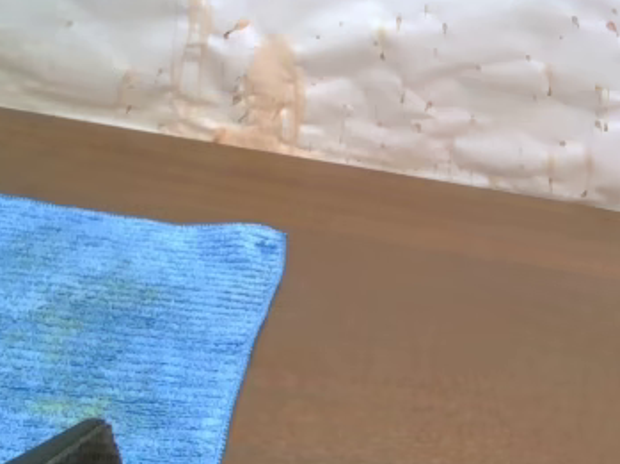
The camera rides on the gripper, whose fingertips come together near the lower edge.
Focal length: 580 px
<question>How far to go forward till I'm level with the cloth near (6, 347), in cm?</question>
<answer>17.0</answer>
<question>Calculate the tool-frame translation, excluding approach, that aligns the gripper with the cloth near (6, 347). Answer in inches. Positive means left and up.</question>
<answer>+8.6, -4.6</answer>
